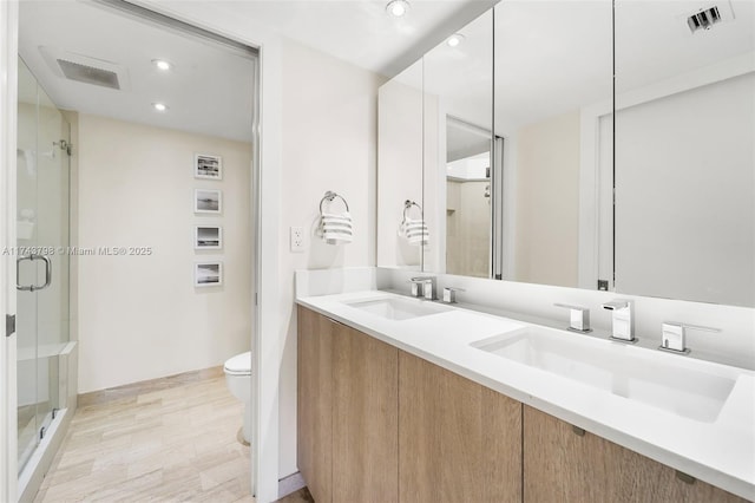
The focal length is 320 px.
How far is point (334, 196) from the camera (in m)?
1.733
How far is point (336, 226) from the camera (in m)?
1.684
